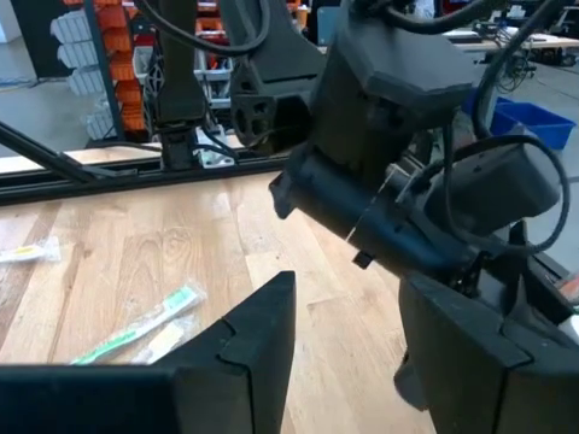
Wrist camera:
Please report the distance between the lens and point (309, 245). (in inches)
About 19.0 inches from the camera.
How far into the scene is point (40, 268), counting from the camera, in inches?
It's roughly 17.8 inches from the lens.
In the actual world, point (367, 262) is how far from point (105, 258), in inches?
I get 13.4 inches.
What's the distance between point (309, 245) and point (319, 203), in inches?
I'd say 9.9 inches.
